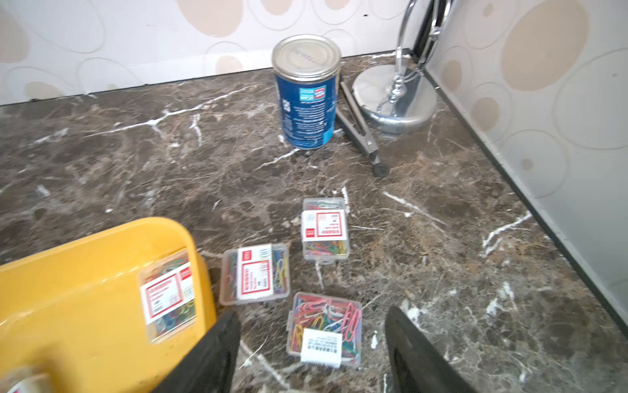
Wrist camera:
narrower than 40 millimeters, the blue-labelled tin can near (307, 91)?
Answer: No.
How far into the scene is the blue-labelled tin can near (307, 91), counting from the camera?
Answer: About 257 millimeters.
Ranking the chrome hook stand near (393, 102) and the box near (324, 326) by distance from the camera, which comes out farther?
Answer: The chrome hook stand.
